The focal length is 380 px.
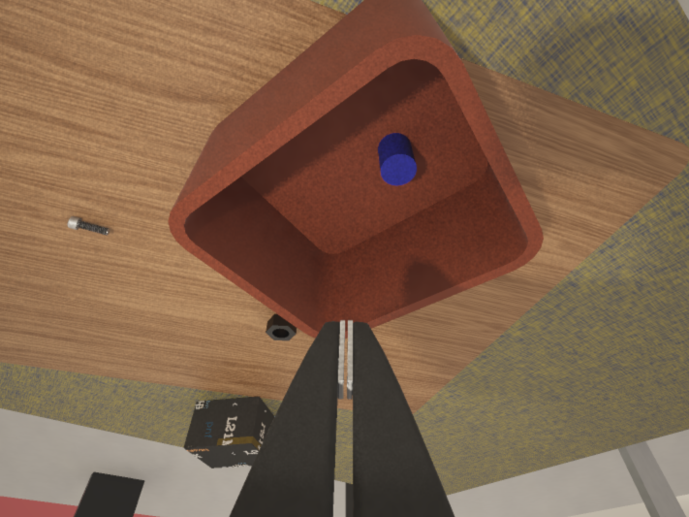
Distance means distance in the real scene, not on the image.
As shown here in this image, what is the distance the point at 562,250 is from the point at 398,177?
172mm

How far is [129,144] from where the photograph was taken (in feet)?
0.78

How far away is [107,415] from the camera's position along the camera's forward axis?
537mm

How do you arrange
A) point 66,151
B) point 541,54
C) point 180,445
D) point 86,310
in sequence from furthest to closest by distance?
point 180,445
point 86,310
point 66,151
point 541,54

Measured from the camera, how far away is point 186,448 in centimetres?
46.1

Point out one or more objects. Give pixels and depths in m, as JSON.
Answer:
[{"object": "nut", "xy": [278, 333], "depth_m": 0.374}, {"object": "bolt", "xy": [86, 226], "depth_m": 0.278}, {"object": "box", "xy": [228, 431], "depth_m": 0.466}, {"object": "bin", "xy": [333, 193], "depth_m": 0.262}, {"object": "cap", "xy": [396, 159], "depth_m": 0.215}]

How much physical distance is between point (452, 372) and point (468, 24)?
0.37m

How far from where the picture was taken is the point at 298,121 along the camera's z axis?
0.15 m

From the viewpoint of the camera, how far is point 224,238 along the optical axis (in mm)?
212

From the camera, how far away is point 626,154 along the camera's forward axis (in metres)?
0.24

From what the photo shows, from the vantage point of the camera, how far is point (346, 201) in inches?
10.51

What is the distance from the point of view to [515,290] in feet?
1.12

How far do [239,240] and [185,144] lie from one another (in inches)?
2.94

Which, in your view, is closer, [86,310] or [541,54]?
[541,54]

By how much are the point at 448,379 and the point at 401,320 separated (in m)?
0.14

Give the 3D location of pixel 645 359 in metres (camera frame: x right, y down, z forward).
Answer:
(0.344, 0.115, 0.429)

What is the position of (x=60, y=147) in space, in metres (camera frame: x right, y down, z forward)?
(-0.181, -0.071, 0.241)

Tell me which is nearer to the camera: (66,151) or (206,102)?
(206,102)
